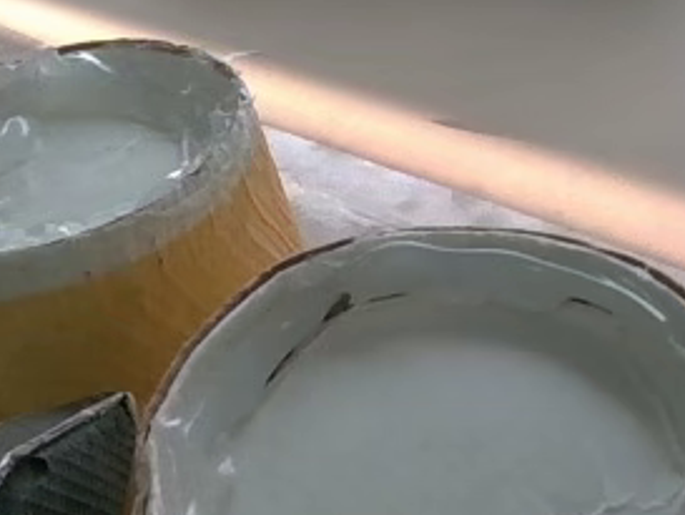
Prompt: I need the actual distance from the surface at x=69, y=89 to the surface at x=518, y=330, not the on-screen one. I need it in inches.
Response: About 3.1 inches apart.

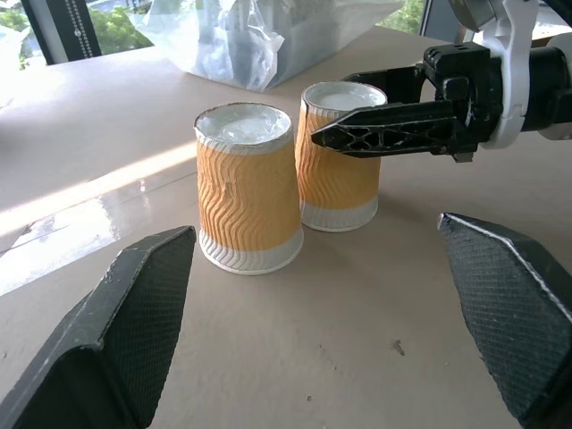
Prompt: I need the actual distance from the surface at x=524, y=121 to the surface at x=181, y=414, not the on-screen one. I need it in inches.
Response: About 9.0 inches apart.

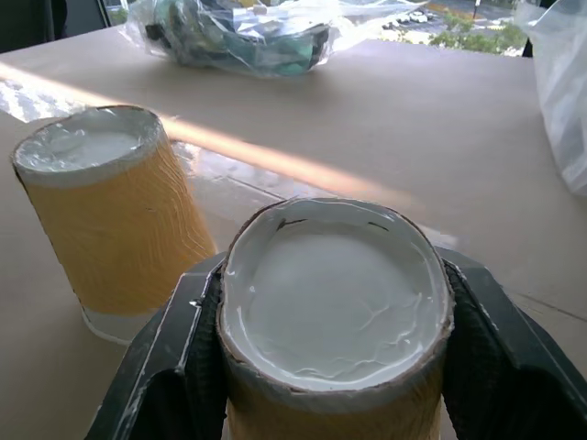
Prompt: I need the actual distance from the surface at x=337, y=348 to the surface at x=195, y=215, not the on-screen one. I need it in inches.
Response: About 4.1 inches apart.

